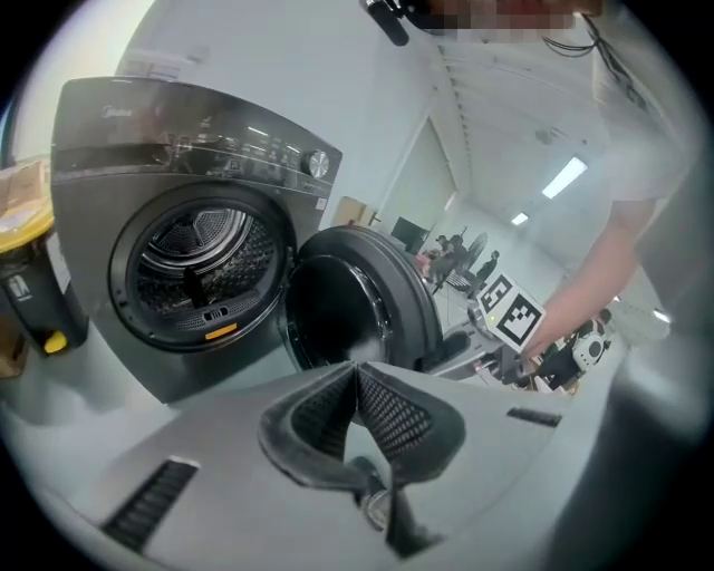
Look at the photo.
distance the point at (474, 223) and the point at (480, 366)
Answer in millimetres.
6168 millimeters

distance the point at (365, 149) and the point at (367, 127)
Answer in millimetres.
202 millimeters

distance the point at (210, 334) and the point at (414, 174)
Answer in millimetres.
3094 millimeters

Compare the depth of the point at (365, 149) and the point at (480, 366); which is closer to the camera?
the point at (480, 366)

